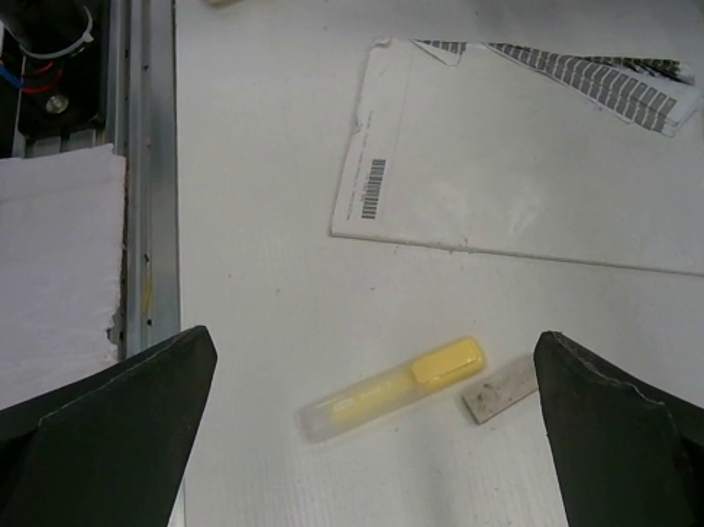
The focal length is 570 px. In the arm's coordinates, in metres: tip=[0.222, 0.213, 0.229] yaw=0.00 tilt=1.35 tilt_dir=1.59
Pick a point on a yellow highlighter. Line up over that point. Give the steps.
Yellow highlighter: at (373, 397)
Going straight down, the gripper lands at: (403, 467)
Error right in the picture ~ -0.018 m
Error up in the picture ~ 0.039 m
Picture right, in the arm's axes = (cos(yaw), sin(yaw)) = (cos(0.00), sin(0.00)) = (1.000, 0.000)
Picture up, in the arm's axes = (-sin(yaw), cos(yaw)) = (0.000, 1.000)
Move = error right * picture right + error up * picture up = -0.018 * (1.000, 0.000) + 0.039 * (0.000, 1.000) = (-0.018, 0.039) m
New position = tip + move = (0.222, 0.213) + (-0.018, 0.039) = (0.204, 0.252) m
Distance to move = sqrt((-0.018)**2 + 0.039**2) = 0.043 m
Already lined up (within 0.02 m)? 0.043 >= 0.02, so no
